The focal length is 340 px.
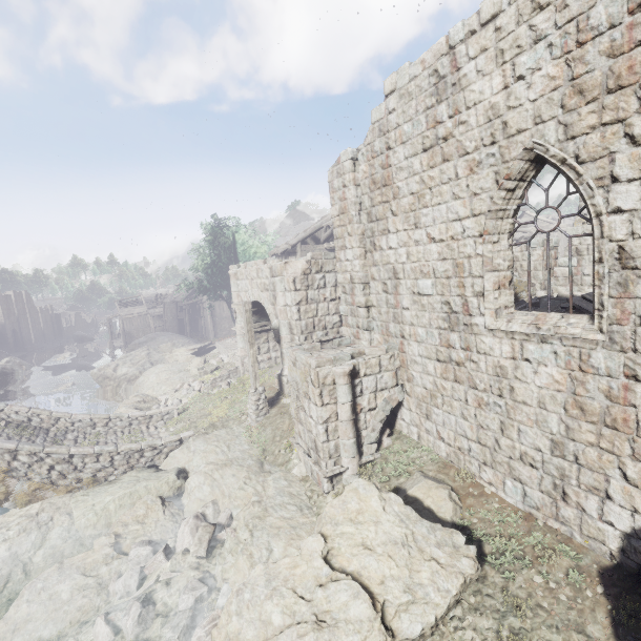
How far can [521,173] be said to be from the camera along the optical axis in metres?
6.09

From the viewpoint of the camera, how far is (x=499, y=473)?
23.4 ft

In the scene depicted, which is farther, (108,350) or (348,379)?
(108,350)

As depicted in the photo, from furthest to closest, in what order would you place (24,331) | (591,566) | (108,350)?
1. (24,331)
2. (108,350)
3. (591,566)

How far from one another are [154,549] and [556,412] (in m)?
9.89

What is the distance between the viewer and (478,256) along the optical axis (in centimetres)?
702

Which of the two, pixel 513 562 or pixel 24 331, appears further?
pixel 24 331

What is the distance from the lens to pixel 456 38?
666 cm

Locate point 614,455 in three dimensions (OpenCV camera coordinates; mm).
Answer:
(4698, 2158, 5315)

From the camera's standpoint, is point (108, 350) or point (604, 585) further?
point (108, 350)

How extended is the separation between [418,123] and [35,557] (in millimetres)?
15386

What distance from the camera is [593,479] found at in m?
5.61

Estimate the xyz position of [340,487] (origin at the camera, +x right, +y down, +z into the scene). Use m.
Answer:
(0.56, 4.50, 9.05)

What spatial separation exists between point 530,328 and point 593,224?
1983 millimetres

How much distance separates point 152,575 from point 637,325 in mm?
10935

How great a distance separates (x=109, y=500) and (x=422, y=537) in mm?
9659

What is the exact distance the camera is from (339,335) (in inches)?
604

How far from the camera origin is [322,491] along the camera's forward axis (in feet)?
30.3

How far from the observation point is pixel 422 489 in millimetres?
7451

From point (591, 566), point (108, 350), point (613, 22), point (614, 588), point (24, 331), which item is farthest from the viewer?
point (24, 331)

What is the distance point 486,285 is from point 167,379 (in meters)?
21.5

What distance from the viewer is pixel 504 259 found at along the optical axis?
6.81 meters

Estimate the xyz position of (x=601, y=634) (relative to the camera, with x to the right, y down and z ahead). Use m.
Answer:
(4.05, 4.51, 4.77)
